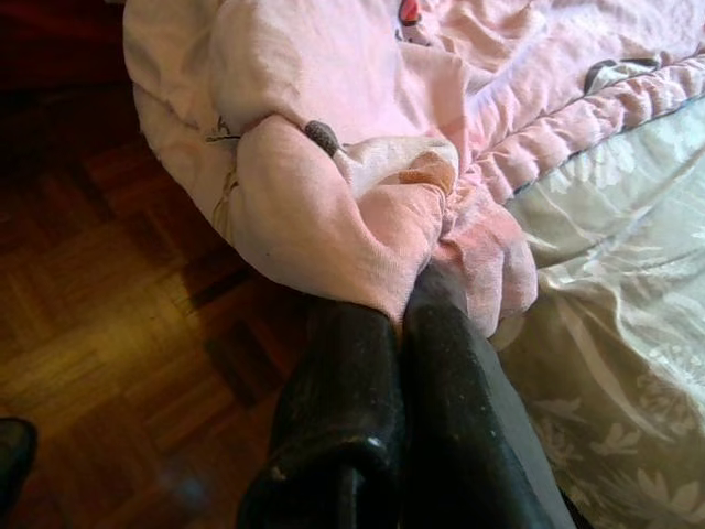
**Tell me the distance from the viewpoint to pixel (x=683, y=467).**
40.0cm

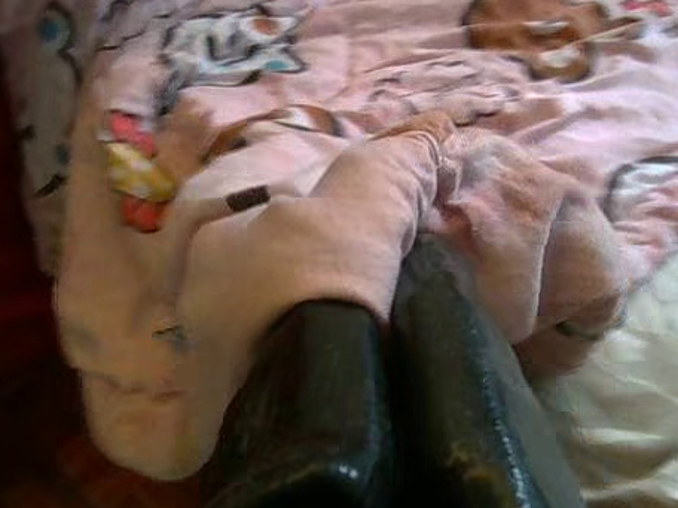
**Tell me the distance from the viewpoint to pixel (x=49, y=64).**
61.2cm

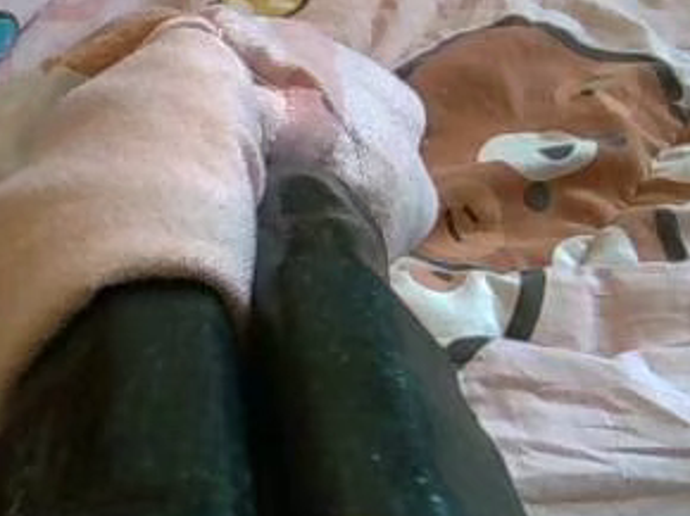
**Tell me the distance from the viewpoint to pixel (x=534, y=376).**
39.7cm

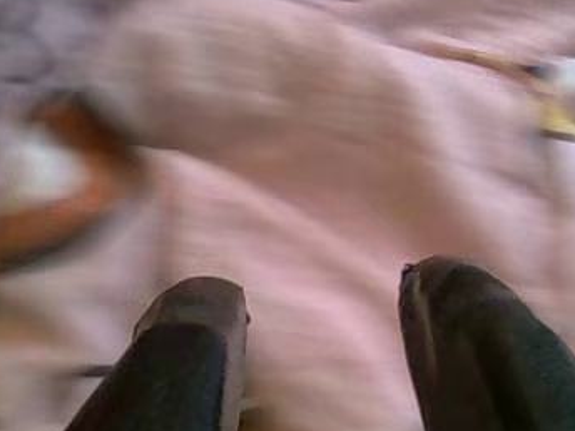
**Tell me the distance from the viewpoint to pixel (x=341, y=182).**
24.2cm

